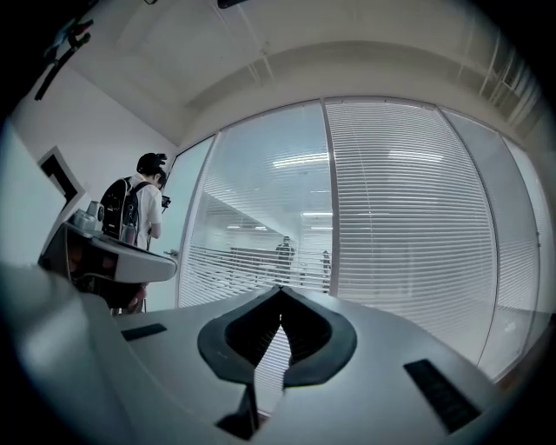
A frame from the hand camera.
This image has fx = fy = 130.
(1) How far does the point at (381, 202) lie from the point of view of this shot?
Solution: 48.7 cm
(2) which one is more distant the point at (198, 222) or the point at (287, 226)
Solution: the point at (198, 222)
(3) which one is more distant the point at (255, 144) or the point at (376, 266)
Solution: the point at (255, 144)
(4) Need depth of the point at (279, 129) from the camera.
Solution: 84.4 cm
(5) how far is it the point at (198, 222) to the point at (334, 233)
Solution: 88.5 cm
